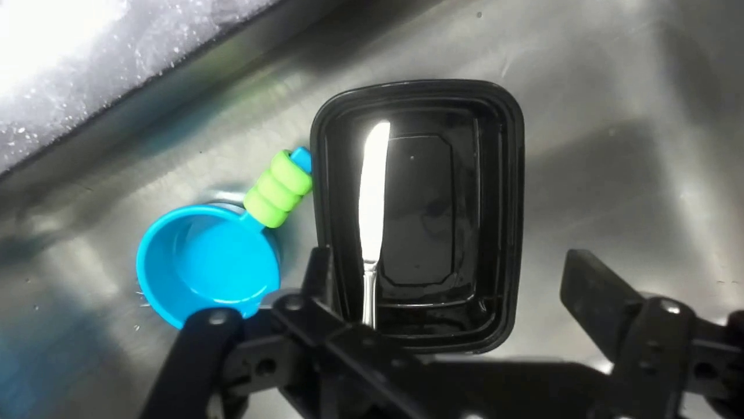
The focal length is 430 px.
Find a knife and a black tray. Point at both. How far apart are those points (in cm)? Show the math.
Knife: at (375, 144), depth: about 33.2 cm
Black tray: at (455, 152), depth: about 33.5 cm
Gap across the image: about 6.3 cm
Depth gap = 33.5 - 33.2 = 0.3 cm
Distance = sqrt(gap across the image^2 + depth gap^2) = sqrt(6.3^2 + 0.3^2) = 6.3 cm
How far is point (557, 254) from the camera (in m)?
0.38
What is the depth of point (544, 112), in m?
0.34
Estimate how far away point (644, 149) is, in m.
0.34
